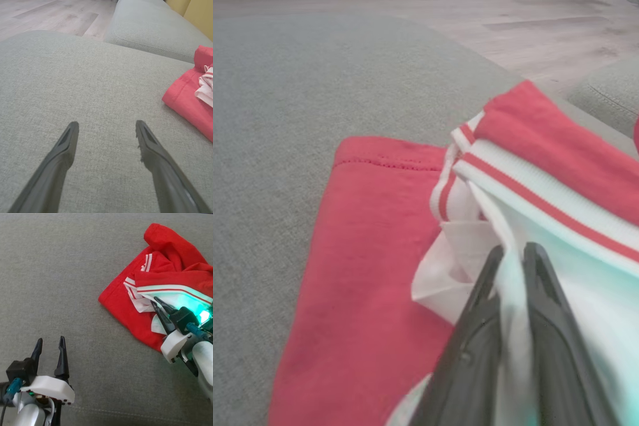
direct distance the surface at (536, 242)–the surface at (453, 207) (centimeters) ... 3.7
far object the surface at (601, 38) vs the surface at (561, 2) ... surface at (561, 2)
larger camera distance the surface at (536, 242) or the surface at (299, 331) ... surface at (299, 331)
